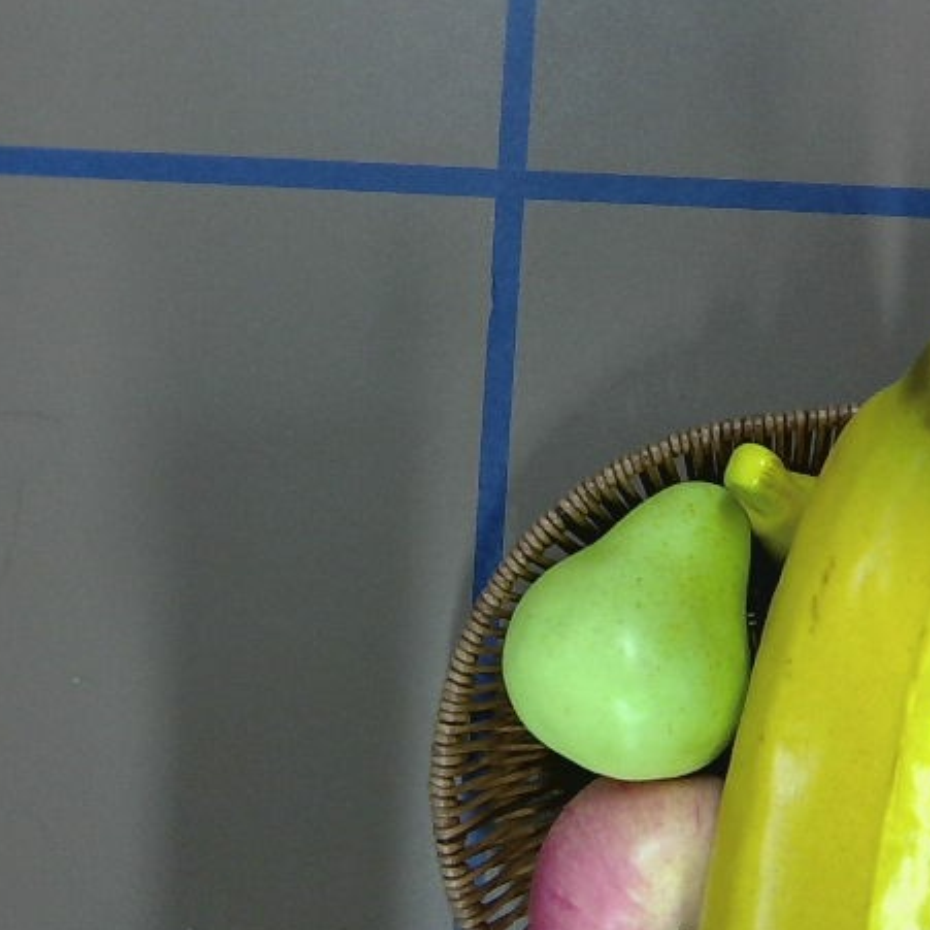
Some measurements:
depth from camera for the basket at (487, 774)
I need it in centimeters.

Relative to the camera, the basket at (487, 774) sits at a depth of 30.7cm.

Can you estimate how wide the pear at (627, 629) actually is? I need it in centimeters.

A gripper closing on the pear at (627, 629) needs an opening of about 6.8cm.

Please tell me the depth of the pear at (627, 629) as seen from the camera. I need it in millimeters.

Looking through the camera, the pear at (627, 629) is about 254mm away.

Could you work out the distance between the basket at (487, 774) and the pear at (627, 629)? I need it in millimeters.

From the basket at (487, 774) to the pear at (627, 629) it is 87mm.

